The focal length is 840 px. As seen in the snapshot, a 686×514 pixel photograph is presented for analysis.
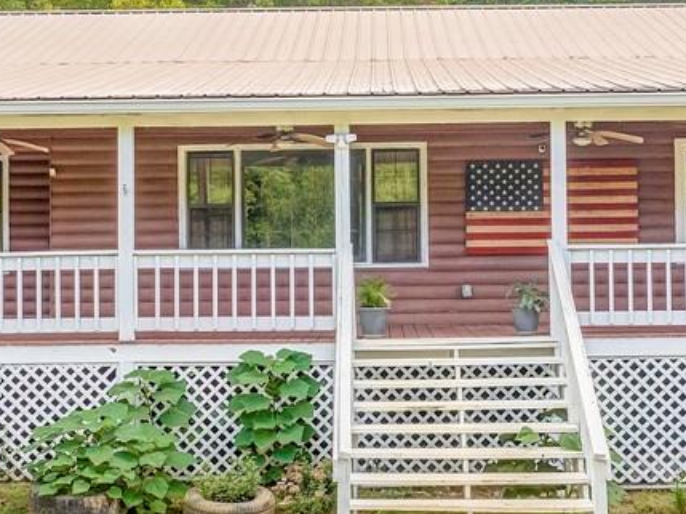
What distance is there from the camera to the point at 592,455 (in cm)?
601

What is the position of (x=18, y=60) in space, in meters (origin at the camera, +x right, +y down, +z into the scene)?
(-4.13, -2.52, 10.90)

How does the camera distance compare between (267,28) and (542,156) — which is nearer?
(542,156)

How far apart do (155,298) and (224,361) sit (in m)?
1.01

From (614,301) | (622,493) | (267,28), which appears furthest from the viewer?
(267,28)

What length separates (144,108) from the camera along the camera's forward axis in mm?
7852

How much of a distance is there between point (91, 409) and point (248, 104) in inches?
123

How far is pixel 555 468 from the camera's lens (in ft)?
22.9

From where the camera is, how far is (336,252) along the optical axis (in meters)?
8.10

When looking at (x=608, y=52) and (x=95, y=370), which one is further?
(x=608, y=52)

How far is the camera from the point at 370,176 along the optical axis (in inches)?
407

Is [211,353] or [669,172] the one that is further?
[669,172]

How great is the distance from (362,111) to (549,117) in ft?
5.84

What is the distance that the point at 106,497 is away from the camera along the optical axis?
7.08 metres

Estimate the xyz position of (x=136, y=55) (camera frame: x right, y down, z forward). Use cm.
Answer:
(-275, -271, 1137)

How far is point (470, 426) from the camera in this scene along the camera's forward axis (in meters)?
6.83

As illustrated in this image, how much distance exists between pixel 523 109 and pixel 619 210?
119 inches

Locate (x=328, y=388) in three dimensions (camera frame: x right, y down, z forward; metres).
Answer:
(-0.13, 1.26, 8.12)

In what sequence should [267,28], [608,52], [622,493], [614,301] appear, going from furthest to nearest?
[267,28]
[608,52]
[614,301]
[622,493]

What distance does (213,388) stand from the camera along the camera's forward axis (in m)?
8.10

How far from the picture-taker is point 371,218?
10.3 m

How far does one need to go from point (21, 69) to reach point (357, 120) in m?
4.58

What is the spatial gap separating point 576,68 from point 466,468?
15.7 feet
